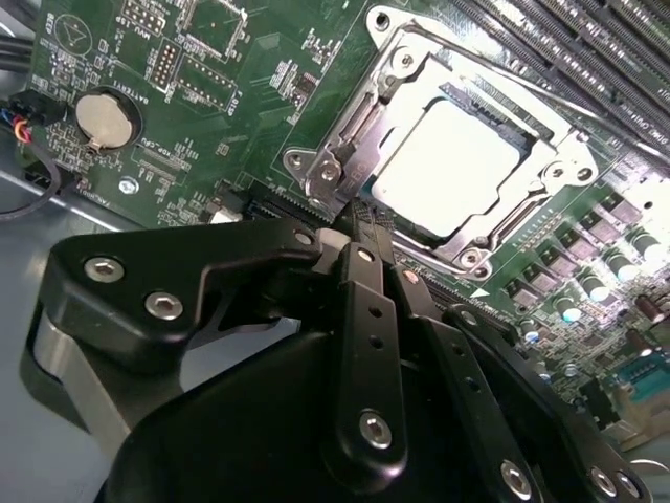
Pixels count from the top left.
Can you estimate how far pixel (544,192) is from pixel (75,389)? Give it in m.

0.156 m.

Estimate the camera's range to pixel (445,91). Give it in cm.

13.8 cm.

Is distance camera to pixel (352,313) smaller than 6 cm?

No.

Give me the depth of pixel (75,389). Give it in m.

0.070 m.

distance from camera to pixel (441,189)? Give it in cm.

15.4 cm.

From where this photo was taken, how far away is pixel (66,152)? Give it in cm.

16.2 cm.

